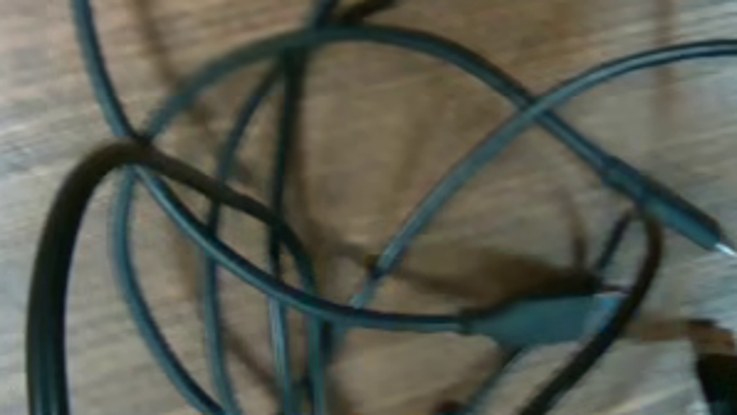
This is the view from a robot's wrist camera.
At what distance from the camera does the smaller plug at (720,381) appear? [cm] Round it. 21 cm
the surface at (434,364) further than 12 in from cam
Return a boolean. False
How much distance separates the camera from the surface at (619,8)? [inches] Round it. 8 in
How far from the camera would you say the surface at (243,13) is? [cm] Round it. 19 cm
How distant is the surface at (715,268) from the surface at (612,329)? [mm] 34 mm
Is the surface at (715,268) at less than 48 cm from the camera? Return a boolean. True
